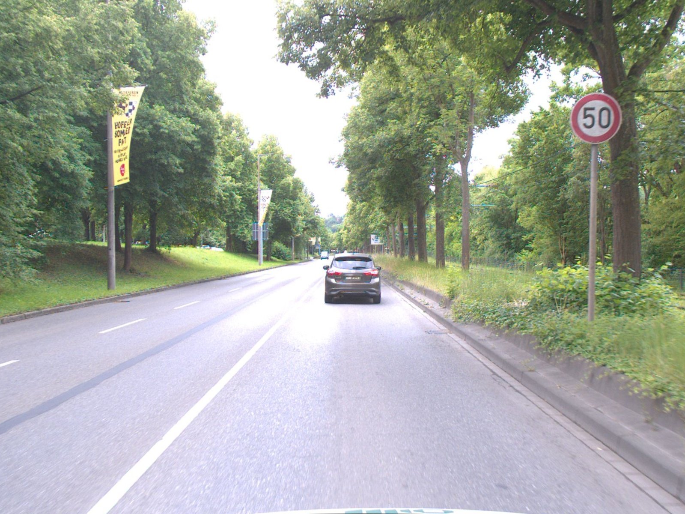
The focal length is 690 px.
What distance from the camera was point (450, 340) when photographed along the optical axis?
40.6 feet

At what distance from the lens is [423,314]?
1763 cm

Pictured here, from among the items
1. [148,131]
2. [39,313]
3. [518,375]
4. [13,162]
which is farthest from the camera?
[148,131]

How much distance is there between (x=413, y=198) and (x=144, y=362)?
121 feet

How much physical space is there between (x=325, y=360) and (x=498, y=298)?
477 centimetres

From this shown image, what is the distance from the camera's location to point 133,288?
89.4ft

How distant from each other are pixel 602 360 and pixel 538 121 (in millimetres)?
51220

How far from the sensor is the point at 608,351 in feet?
24.4

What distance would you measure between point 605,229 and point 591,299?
43401mm

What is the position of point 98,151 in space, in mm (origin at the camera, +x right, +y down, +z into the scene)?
(-11281, -4653, 32369)

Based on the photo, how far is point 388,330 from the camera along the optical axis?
1389 cm

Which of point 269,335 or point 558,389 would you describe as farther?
point 269,335

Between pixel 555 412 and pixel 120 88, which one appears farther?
pixel 120 88

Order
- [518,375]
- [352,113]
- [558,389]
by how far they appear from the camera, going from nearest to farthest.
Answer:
1. [558,389]
2. [518,375]
3. [352,113]

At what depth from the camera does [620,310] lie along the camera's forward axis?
29.5 ft

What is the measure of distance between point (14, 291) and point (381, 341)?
51.6 feet

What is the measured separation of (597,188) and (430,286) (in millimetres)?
29031

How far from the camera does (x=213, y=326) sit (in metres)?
14.4

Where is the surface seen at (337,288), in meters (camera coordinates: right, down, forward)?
(-0.14, 0.91, 20.59)

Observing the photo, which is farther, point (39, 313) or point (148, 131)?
point (148, 131)

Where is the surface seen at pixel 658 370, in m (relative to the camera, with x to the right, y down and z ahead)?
(2.82, 0.96, 6.09)

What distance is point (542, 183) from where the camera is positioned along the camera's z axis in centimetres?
5759

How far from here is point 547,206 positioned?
2225 inches
